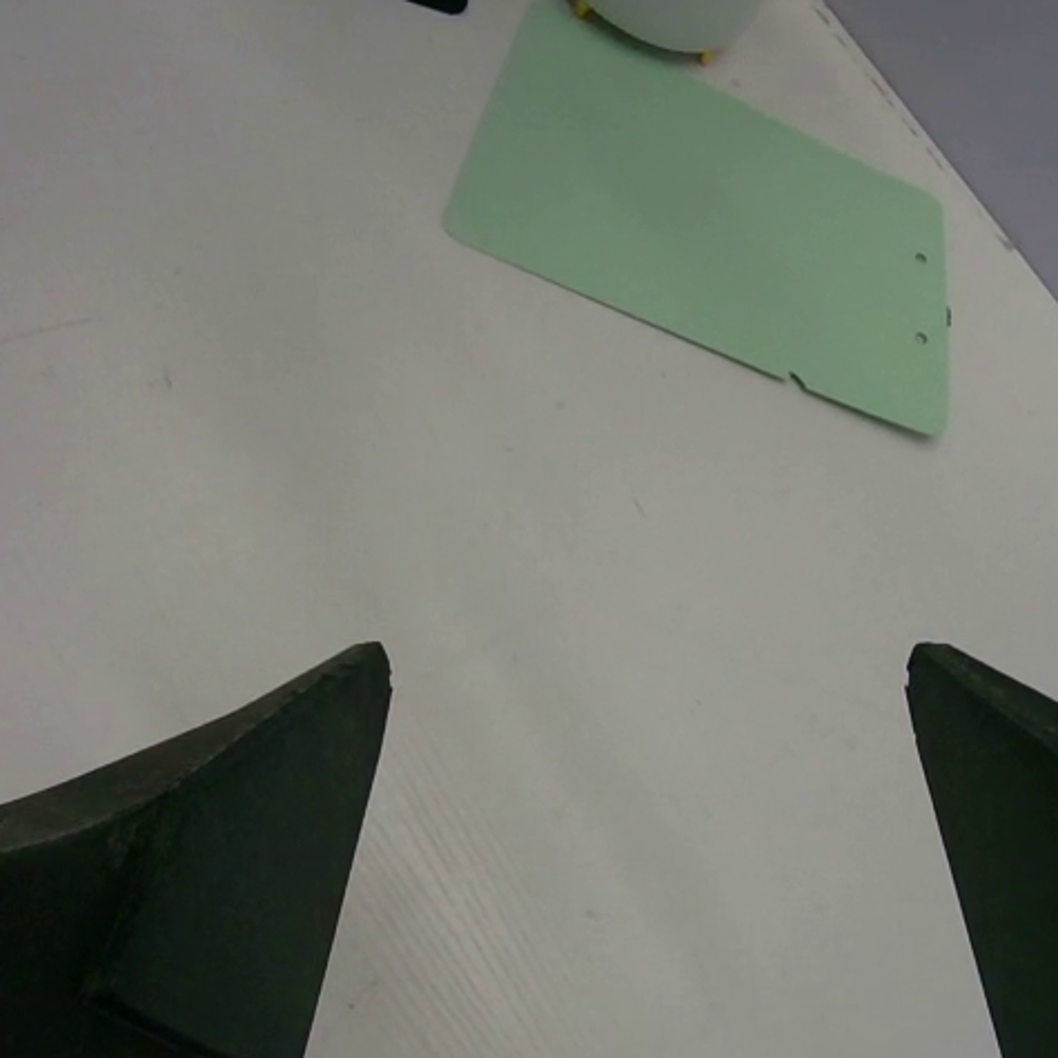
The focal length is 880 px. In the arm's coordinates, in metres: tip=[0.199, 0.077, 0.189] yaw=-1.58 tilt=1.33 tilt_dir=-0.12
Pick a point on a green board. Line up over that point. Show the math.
Green board: at (620, 179)
Where the gripper would land: (418, 829)
Error right in the picture: about 0.073 m
Error up in the picture: about 0.363 m
Picture right, in the arm's axes = (cos(yaw), sin(yaw)) = (cos(-1.58), sin(-1.58)) = (-0.009, -1.000)
Picture up, in the arm's axes = (-sin(yaw), cos(yaw)) = (1.000, -0.009)
Move = error right * picture right + error up * picture up = 0.073 * (-0.009, -1.000) + 0.363 * (1.000, -0.009) = (0.362, -0.076) m
Goal = tip + move = (0.199, 0.077) + (0.362, -0.076) = (0.561, 0.001) m
Length of the move = sqrt(0.362^2 + (-0.076)^2) = 0.370 m
Lined up before moving (within 0.02 m)? 0.370 >= 0.02, so no
